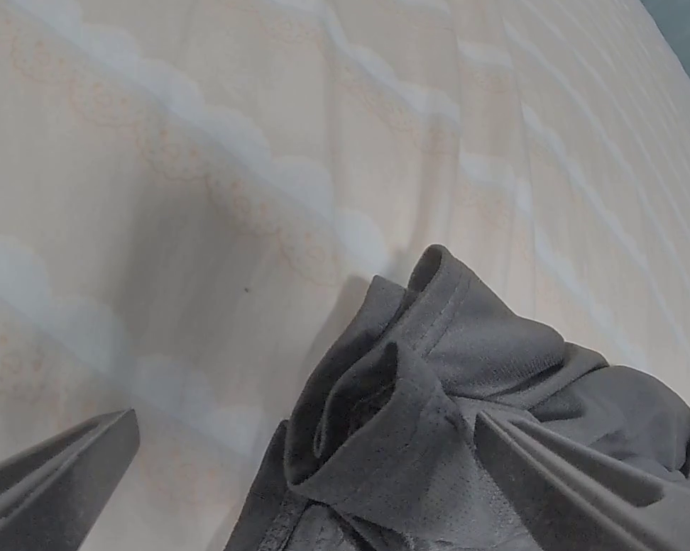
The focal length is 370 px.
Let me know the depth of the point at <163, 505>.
around 8.7 cm
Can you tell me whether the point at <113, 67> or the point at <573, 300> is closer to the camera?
the point at <113, 67>
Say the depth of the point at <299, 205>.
around 12.2 cm
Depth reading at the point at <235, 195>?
around 11.1 cm
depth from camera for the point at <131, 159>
around 9.7 cm
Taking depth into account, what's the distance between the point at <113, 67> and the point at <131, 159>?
around 3.6 cm
